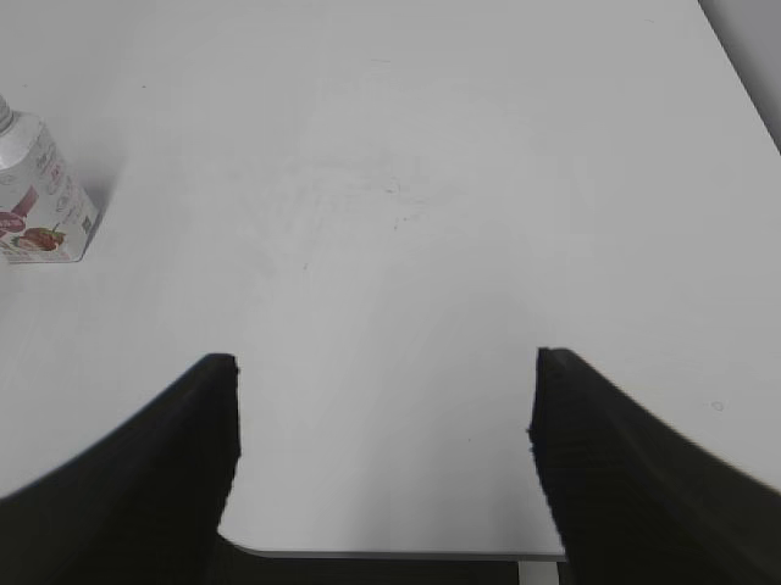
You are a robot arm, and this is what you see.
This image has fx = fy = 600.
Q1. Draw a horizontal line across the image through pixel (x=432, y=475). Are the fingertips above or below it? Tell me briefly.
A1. In the image, the fingertips are above pixel (x=432, y=475).

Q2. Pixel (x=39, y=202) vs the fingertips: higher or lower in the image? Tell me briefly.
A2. In the image, pixel (x=39, y=202) appears higher than the fingertips.

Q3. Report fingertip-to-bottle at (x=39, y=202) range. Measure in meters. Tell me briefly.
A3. My estimate: 0.374 metres.

